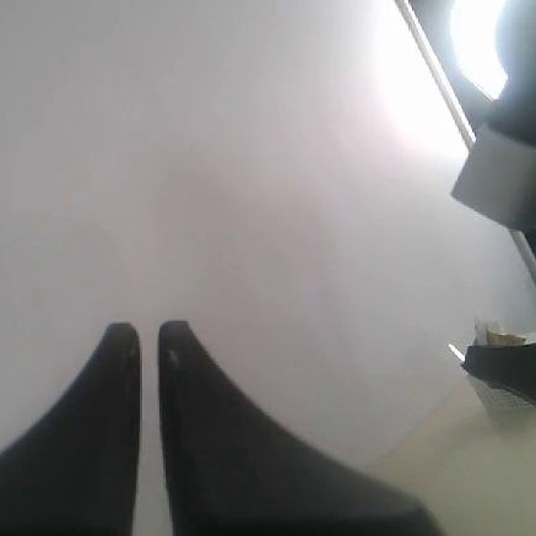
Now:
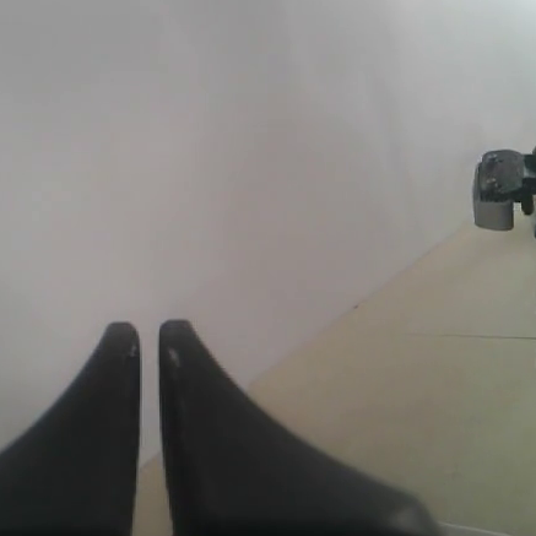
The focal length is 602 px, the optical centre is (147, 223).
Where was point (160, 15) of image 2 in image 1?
[111, 231]
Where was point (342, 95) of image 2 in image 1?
[285, 296]
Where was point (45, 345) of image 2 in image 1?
out of view
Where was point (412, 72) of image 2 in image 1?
[347, 272]
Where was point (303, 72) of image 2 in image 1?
[247, 277]
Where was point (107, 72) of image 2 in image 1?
[62, 286]
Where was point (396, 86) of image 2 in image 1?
[334, 285]
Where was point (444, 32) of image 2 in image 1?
[371, 235]
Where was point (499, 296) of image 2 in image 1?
[464, 497]
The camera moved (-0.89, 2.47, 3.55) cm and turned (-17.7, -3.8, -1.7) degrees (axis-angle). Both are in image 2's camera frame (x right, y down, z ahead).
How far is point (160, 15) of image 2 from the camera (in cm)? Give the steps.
In image 1: (111, 231)
Lens distortion: small
Without the rotation = (111, 231) rotated by (17.7, 3.8, 1.7) degrees = (153, 39)
Parallax in y = 39 - 15 = 24 px
Pixels from centre = 39 - 223 = -184 px
Depth = (focal length * move down - pixels from centre * move ahead) / parallax = (602 * 2.47 - (-184) * 3.55) / 24 = (1486.94 - (-653.2)) / 24 = 2140.14 / 24 = 89.2 cm
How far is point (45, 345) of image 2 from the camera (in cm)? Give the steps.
In image 1: out of view, so can't triangulate
Depth ~ 77.2 cm
